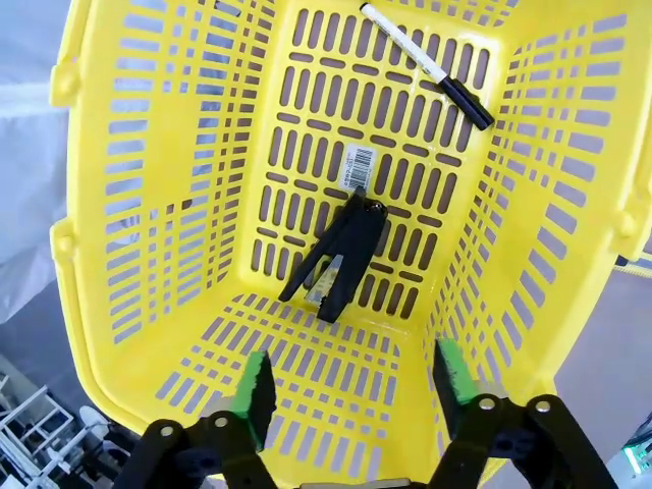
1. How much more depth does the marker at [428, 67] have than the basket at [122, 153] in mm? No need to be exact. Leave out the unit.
71
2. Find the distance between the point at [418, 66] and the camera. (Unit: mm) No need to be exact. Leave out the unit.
262
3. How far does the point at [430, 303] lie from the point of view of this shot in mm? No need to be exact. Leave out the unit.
321
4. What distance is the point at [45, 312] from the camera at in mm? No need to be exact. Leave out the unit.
2073
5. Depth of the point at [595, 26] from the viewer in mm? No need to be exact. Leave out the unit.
118
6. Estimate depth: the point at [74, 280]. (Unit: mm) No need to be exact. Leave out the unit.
178
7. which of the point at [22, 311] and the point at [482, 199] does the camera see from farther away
point at [22, 311]
